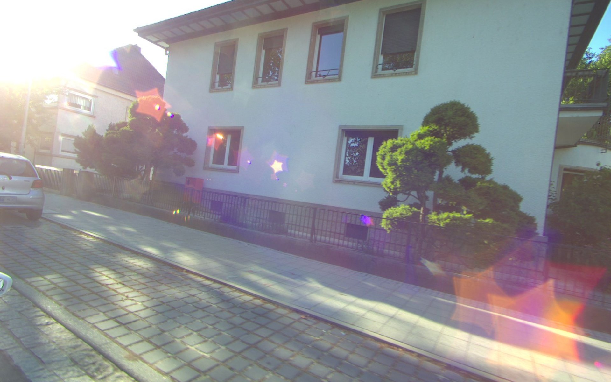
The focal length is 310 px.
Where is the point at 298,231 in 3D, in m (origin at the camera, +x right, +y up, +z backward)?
(-0.29, -1.02, -10.44)

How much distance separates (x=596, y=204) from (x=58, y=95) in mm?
27899

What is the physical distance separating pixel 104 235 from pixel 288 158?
235 inches

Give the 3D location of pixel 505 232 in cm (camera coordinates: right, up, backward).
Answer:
(341, -55, -540)

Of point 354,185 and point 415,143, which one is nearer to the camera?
point 415,143

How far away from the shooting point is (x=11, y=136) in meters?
19.2

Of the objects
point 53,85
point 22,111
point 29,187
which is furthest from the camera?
point 53,85

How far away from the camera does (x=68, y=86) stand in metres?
21.2

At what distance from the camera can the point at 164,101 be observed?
1190cm

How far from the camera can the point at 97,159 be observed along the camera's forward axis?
40.7ft

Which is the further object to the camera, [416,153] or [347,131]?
[347,131]

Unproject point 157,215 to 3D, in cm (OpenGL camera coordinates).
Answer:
(-467, -46, -978)

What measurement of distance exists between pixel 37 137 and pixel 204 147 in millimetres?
13988

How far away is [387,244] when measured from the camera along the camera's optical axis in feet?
29.0

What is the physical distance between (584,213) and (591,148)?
550cm

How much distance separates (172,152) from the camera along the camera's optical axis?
11.7 m

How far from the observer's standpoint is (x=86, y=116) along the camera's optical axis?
2229cm

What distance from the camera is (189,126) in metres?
13.8

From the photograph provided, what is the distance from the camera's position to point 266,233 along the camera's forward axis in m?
8.73

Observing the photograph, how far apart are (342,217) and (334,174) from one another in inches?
52.9

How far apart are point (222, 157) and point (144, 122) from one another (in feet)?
13.0

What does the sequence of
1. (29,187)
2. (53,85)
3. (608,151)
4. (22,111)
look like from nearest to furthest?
(29,187) → (608,151) → (22,111) → (53,85)
